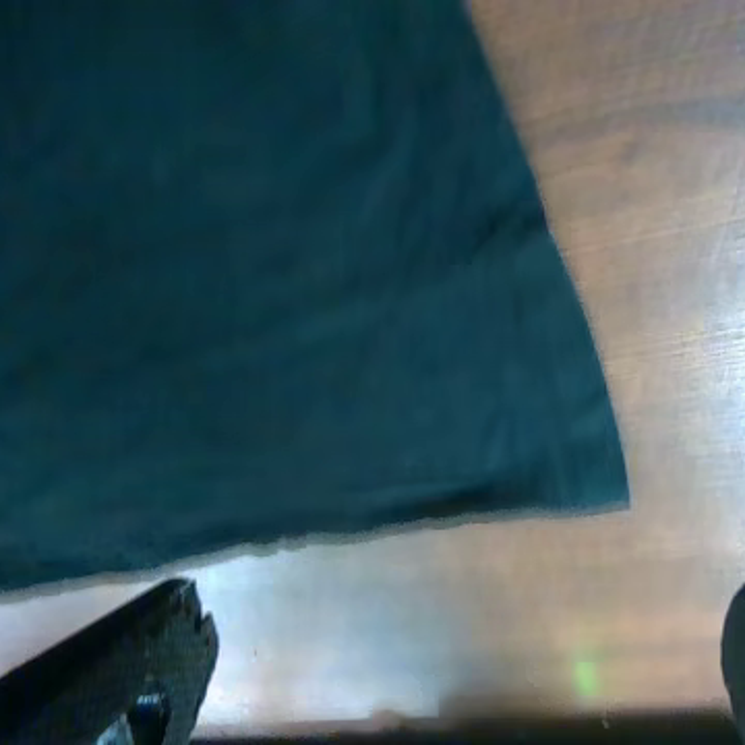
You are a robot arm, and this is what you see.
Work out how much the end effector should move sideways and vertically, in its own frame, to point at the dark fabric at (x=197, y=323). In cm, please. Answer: Left 12 cm, down 3 cm
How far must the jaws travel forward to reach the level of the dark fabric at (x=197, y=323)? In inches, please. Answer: 8 in
